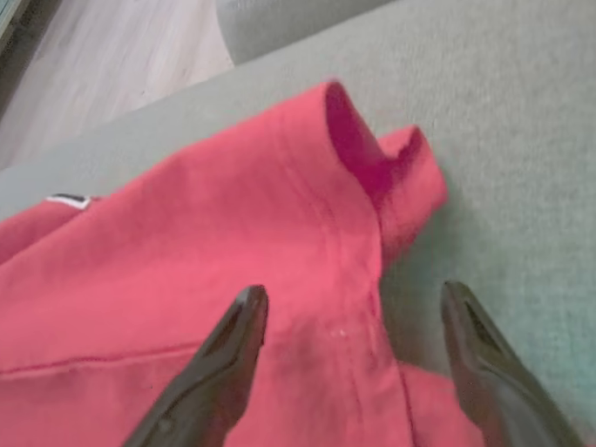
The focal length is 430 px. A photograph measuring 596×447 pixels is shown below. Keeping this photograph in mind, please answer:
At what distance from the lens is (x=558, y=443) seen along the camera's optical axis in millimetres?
59

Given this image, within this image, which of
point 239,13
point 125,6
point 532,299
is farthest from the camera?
point 125,6

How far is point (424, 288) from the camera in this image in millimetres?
136

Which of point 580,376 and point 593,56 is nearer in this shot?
point 580,376

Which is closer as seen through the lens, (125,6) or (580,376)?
(580,376)

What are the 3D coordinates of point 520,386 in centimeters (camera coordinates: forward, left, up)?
(6.9, -3.9, -2.9)

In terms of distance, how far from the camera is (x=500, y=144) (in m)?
0.147

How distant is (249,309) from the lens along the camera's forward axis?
9.8 cm

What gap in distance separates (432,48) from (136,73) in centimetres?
133.5

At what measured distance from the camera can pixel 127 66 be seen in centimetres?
142.8

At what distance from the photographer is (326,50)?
0.254 m

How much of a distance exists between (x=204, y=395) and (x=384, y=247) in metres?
0.069

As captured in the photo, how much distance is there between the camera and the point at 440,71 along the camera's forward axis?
0.184 m

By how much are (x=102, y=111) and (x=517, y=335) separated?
1484 mm

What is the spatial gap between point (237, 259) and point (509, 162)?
0.098 meters

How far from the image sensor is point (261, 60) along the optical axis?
300 mm

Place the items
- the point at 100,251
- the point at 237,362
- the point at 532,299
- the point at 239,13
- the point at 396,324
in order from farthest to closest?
1. the point at 239,13
2. the point at 100,251
3. the point at 396,324
4. the point at 532,299
5. the point at 237,362

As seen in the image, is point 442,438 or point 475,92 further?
point 475,92

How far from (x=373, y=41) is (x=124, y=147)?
0.207 metres

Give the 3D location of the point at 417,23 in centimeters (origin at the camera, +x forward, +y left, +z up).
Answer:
(21.6, -6.0, 9.9)

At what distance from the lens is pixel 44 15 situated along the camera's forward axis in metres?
2.335

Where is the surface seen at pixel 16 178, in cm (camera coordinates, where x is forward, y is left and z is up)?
(45.6, 27.5, 4.3)

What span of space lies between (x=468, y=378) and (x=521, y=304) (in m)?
0.051
